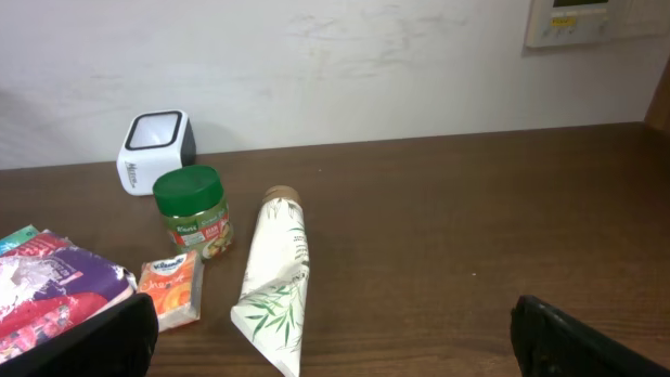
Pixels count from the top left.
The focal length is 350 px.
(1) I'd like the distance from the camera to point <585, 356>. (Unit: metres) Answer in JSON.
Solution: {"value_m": 0.07}
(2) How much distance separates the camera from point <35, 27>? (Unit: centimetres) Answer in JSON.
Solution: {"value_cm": 52}
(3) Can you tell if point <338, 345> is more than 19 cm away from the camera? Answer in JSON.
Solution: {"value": true}
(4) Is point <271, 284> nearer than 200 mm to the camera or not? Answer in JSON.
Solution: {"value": false}
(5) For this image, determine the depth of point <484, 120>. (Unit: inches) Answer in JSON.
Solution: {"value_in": 25}
